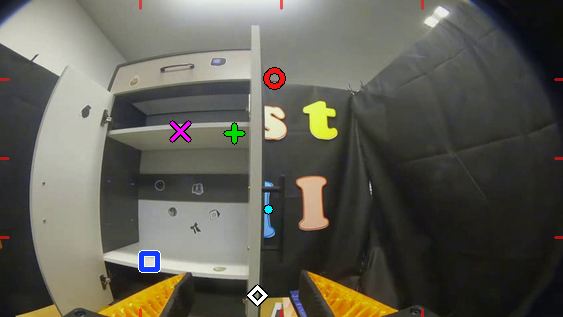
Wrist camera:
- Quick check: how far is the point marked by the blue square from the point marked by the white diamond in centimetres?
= 45.2
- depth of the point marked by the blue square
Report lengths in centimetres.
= 47.6
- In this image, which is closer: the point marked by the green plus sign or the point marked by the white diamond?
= point marked by the white diamond
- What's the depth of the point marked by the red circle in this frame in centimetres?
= 149.1
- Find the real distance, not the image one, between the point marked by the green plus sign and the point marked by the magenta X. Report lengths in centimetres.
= 16.0
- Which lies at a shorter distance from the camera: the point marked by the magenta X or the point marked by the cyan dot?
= point marked by the magenta X
